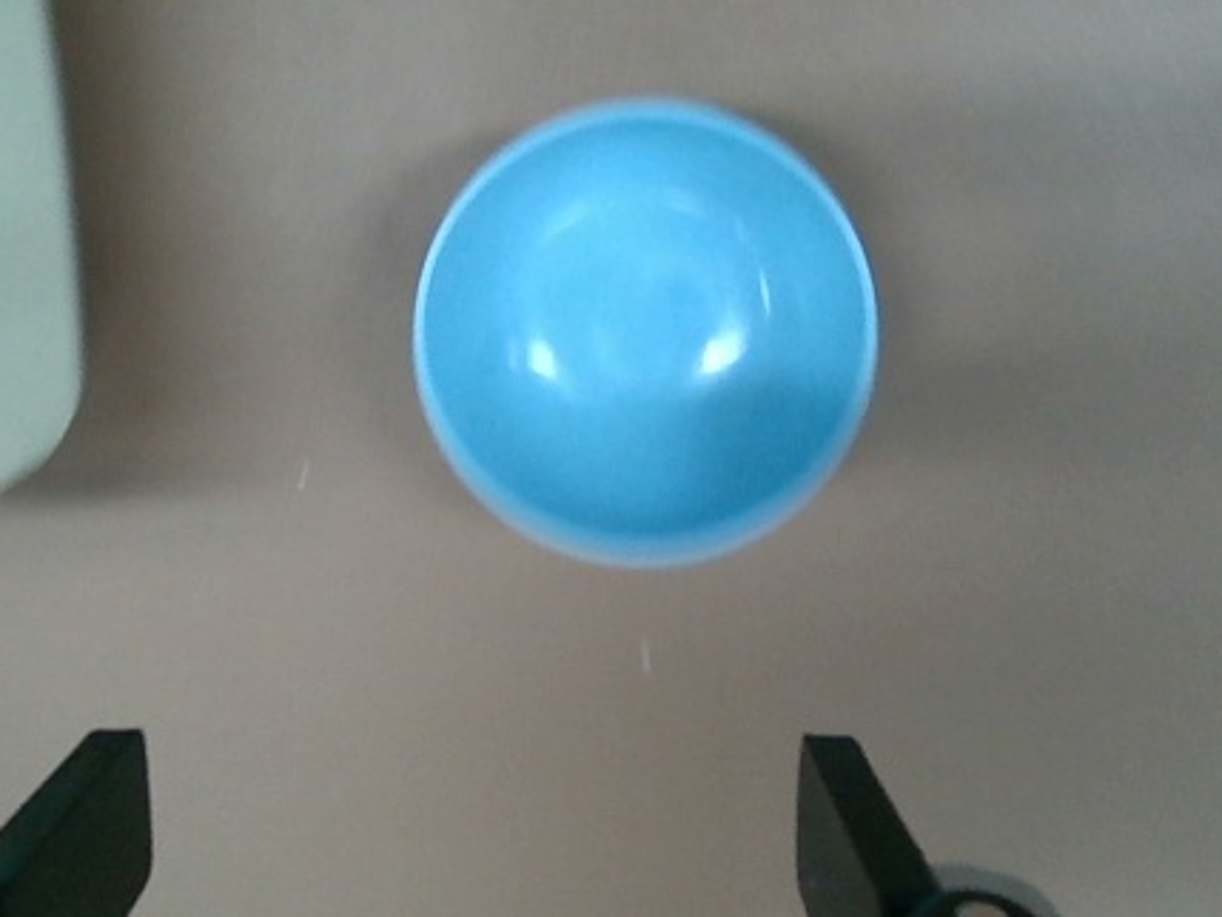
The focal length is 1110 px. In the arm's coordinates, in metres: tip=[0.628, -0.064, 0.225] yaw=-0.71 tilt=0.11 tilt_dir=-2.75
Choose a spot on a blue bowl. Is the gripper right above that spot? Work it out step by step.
Blue bowl: pixel (642, 320)
Where the gripper would land: (536, 475)
Error right in the picture ≈ 0.034 m
Error up in the picture ≈ 0.046 m
Picture right, in the arm's axes = (cos(yaw), sin(yaw)) = (cos(-0.71), sin(-0.71)) = (0.758, -0.652)
Picture up, in the arm's axes = (-sin(yaw), cos(yaw)) = (0.652, 0.758)
Move = error right × picture right + error up × picture up = 0.034 × (0.758, -0.652) + 0.046 × (0.652, 0.758) = (0.056, 0.013) m
Target = tip + move = (0.628, -0.064) + (0.056, 0.013) = (0.684, -0.051) m
Length of the move = √(0.056² + 0.013²) = 0.057 m
Lined up (within 0.02 m)? 0.057 ≥ 0.02, so no
